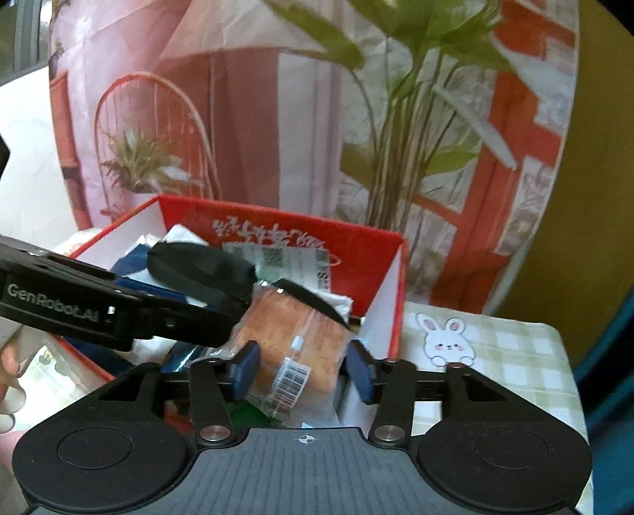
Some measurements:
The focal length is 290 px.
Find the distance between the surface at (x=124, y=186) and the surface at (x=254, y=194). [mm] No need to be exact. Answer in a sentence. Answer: The 3D distance between the surface at (x=124, y=186) and the surface at (x=254, y=194) comes to 346 mm.
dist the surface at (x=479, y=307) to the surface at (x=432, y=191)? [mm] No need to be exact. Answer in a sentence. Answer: The Euclidean distance from the surface at (x=479, y=307) to the surface at (x=432, y=191) measures 215 mm.
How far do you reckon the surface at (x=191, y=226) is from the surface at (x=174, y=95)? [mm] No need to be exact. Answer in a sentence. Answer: Measured in 3D, the distance from the surface at (x=191, y=226) to the surface at (x=174, y=95) is 259 mm.
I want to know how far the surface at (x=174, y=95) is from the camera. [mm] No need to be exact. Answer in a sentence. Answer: Judging by eye, the surface at (x=174, y=95) is 398 mm from the camera.
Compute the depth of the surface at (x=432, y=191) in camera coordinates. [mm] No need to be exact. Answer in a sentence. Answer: The distance between the camera and the surface at (x=432, y=191) comes out to 376 mm.
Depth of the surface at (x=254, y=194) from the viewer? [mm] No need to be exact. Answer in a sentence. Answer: The surface at (x=254, y=194) is at a depth of 479 mm.
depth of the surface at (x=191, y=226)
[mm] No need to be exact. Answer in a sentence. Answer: The surface at (x=191, y=226) appears at a camera distance of 349 mm.
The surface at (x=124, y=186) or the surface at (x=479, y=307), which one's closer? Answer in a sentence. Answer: Out of the surface at (x=479, y=307) and the surface at (x=124, y=186), closest to the camera is the surface at (x=479, y=307).
